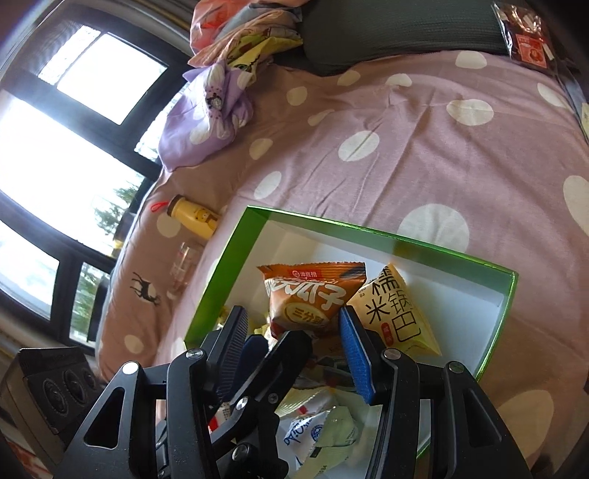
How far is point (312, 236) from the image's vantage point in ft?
0.85

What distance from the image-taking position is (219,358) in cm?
7.6

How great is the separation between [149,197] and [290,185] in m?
0.45

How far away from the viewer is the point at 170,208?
499 millimetres

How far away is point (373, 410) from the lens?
0.14 meters

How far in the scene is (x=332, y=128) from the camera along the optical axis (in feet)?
1.21

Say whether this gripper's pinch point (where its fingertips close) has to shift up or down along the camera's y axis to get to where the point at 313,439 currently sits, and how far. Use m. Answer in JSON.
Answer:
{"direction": "down", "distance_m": 0.086}

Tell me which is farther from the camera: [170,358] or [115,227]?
[115,227]

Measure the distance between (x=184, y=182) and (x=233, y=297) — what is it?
380 mm

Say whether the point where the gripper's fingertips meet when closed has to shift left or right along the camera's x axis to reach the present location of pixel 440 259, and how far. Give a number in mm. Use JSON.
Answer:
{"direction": "right", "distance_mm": 80}

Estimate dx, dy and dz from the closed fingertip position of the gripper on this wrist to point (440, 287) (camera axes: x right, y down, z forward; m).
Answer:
(0.113, -0.009, 0.018)

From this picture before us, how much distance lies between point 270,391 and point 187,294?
47.6 centimetres

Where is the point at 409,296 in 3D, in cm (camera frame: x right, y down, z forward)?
(8.3, 3.2, 14.5)

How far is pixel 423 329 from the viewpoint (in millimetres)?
127

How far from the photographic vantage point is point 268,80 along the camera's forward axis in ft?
1.65

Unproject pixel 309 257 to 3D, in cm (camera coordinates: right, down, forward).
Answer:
(1.9, 0.6, 26.7)

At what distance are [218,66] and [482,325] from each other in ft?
2.11

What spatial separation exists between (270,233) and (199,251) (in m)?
0.32

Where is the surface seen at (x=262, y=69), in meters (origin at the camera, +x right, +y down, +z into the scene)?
(-0.085, -0.508, 0.480)

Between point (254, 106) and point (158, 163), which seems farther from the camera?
point (158, 163)

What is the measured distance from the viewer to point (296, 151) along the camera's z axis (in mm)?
413

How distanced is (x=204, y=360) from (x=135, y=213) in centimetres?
135.3

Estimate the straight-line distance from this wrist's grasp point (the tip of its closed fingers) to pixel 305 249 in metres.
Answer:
0.15

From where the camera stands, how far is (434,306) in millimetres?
145

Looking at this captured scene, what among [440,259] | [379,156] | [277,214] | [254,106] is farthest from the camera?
[254,106]

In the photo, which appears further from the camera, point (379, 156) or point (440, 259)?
point (379, 156)

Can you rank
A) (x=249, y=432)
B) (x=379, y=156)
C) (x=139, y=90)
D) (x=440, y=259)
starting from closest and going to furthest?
(x=249, y=432)
(x=440, y=259)
(x=379, y=156)
(x=139, y=90)
